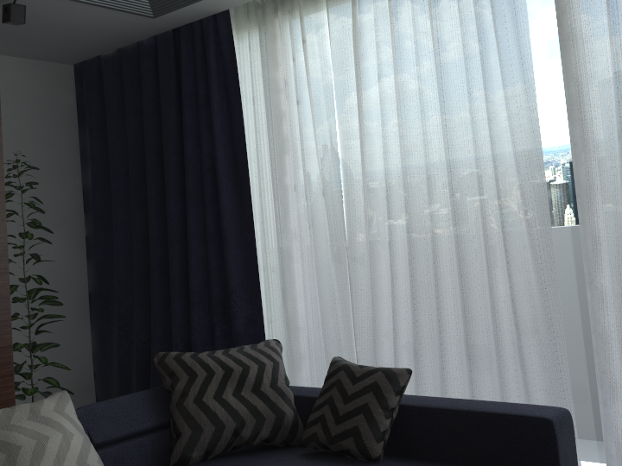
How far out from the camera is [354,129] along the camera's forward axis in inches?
157

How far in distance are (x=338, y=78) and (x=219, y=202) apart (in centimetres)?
104

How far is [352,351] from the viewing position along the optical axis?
404 centimetres

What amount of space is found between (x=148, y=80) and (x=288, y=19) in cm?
116

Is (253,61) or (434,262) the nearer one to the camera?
(434,262)

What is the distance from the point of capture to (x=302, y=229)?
4.21m

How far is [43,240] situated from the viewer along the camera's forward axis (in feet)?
14.9

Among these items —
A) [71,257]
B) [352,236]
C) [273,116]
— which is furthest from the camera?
[71,257]

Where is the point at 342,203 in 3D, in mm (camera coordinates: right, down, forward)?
(166, -158, 4028)

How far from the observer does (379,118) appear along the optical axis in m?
3.91

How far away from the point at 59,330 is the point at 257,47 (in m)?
2.34

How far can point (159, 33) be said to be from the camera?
15.5 feet

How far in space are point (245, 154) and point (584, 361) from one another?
2.11 m

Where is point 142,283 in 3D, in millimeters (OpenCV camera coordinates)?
(-1089, 325, 4977)

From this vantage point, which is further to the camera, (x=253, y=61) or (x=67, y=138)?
(x=67, y=138)

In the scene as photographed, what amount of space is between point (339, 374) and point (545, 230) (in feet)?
3.60

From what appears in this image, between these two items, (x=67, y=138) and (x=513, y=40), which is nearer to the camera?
(x=513, y=40)

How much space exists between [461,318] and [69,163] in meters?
3.04

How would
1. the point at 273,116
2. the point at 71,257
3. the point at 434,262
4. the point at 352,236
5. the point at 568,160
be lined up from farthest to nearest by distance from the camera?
the point at 71,257 > the point at 273,116 > the point at 352,236 > the point at 434,262 > the point at 568,160

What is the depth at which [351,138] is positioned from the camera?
3980 millimetres

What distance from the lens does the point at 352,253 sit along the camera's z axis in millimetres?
4005

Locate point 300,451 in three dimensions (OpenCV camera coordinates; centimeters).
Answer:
(-4, 90, 322)

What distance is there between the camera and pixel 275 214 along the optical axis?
4.28 meters
